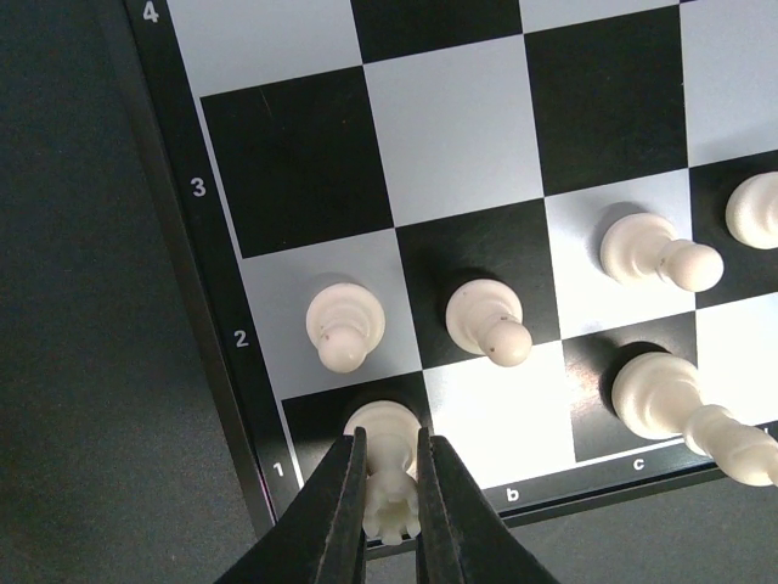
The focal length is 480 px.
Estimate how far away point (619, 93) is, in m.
0.095
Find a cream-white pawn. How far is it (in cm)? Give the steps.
Pixel: (641, 248)
Edge pixels: (602, 245), (720, 258)
Span in the image = √((720 - 602)² + (258 - 245)²) = 119 px
True span ≈ 2.3 cm
Distance from the camera = focal length · true span / span in the image = 480 · 2.3 / 119 = 9.3 cm
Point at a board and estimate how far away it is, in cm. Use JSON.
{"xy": [404, 149], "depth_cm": 9.4}
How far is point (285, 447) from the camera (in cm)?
10.7
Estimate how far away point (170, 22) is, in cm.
8.6
